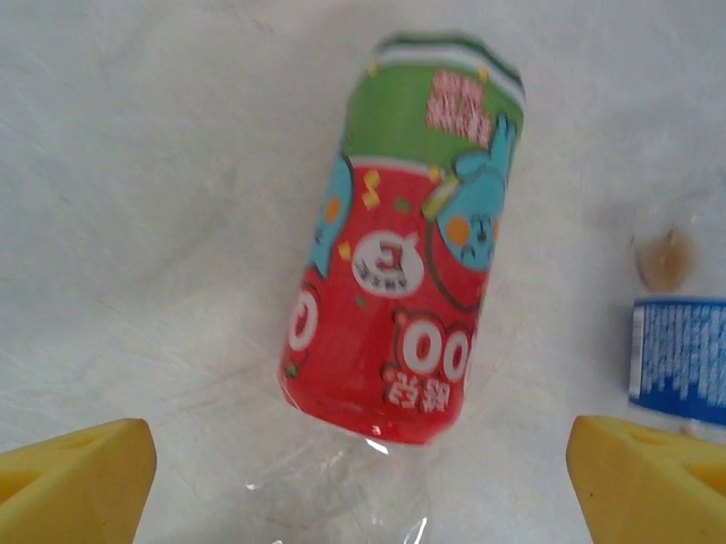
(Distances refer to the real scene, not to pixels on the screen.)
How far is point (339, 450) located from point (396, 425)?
0.205 ft

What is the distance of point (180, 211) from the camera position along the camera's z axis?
0.177 meters

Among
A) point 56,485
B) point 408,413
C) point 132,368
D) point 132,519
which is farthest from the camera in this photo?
point 132,368

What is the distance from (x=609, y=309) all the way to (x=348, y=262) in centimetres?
13.2

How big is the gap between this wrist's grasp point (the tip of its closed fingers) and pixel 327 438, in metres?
0.085

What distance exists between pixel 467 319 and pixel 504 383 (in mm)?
69

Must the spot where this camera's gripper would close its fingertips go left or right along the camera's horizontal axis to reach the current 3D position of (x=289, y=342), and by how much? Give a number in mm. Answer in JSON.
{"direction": "left", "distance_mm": 21}

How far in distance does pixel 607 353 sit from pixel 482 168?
0.373 feet

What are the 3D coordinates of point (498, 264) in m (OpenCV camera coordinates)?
(0.060, -0.004, 0.189)

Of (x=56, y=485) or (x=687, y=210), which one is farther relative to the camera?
(x=687, y=210)

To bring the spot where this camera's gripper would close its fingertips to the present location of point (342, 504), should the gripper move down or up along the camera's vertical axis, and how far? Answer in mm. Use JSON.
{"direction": "down", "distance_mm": 53}

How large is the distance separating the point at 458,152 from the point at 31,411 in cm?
17.4

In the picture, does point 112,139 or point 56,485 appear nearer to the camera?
point 56,485

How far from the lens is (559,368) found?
186mm

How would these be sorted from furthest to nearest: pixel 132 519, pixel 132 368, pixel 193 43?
pixel 193 43, pixel 132 368, pixel 132 519

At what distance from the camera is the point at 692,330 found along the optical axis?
0.490 ft

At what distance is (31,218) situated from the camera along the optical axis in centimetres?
17.0

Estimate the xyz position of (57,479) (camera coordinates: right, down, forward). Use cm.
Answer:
(-4.5, 3.1, 6.6)

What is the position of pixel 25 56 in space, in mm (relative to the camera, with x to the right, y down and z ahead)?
(-134, -88, 179)

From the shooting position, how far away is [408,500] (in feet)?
0.565

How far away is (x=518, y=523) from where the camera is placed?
0.176 metres

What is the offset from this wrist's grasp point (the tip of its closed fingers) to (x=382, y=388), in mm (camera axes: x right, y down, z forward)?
(6, -5, 25)

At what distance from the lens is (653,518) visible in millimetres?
68

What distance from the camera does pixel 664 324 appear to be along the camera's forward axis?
0.158 meters

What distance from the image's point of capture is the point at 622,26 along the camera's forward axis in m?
0.213

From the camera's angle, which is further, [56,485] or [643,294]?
[643,294]
